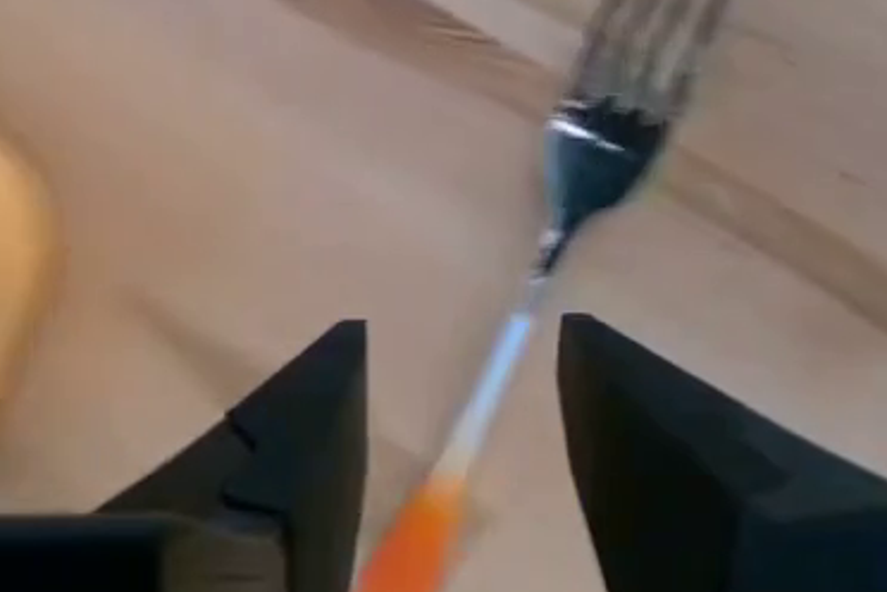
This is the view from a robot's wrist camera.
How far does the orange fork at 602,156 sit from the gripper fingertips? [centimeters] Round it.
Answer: 7 cm.
